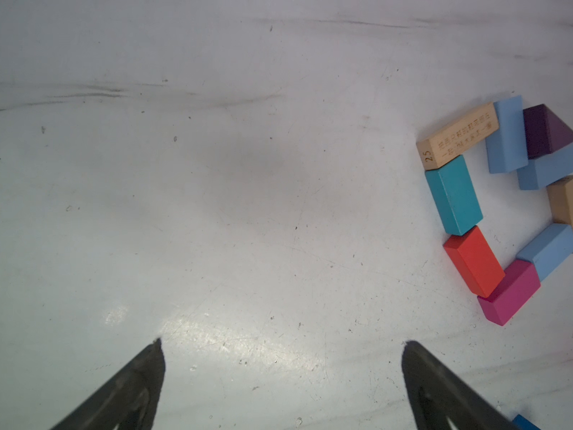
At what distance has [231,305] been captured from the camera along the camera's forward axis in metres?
0.17

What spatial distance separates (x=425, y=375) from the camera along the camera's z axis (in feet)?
0.26

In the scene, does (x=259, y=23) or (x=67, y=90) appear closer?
(x=67, y=90)

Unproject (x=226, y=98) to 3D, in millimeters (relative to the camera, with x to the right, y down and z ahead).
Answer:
(-41, -74, 161)

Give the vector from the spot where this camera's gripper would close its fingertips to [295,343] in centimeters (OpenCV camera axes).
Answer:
(1.3, 4.6, 9.8)

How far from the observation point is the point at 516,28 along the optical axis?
239 mm

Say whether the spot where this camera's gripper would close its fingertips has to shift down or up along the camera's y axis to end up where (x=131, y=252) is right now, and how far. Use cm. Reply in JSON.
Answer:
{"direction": "up", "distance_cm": 2.8}

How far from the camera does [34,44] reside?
0.414 feet

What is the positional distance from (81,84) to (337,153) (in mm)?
172

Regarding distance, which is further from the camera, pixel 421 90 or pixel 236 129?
pixel 421 90

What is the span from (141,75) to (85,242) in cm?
10.4

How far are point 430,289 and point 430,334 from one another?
42 mm

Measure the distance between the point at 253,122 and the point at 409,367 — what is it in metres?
0.15

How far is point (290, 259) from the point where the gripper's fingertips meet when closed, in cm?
9.3

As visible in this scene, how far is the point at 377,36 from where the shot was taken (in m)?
0.19

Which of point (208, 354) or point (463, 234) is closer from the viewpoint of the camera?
point (208, 354)

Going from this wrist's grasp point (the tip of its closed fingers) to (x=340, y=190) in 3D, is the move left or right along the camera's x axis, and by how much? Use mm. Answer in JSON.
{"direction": "right", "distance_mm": 48}

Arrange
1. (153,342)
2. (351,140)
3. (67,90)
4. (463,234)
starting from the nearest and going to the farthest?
(67,90), (153,342), (351,140), (463,234)

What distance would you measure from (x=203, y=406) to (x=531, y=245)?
0.34 meters

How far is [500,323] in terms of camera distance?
9.62 inches

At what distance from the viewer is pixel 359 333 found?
21.2 centimetres

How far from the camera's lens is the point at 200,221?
0.16 meters

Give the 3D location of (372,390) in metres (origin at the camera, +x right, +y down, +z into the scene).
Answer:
(0.077, 0.147, 0.222)

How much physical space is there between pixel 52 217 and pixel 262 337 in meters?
0.16

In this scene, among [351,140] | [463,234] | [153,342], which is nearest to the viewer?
[153,342]

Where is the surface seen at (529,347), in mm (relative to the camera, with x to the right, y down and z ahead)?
(270, 139, 287)

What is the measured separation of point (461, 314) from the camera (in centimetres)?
24.9
